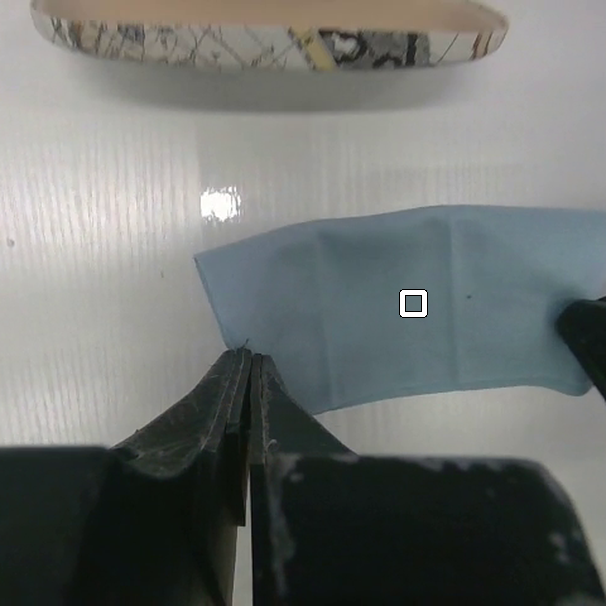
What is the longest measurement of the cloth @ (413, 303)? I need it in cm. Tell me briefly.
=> Roughly 12.1 cm.
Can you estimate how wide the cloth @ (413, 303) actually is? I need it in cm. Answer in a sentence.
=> That'd be about 6.3 cm.
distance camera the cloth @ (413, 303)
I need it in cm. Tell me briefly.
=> About 16.4 cm.
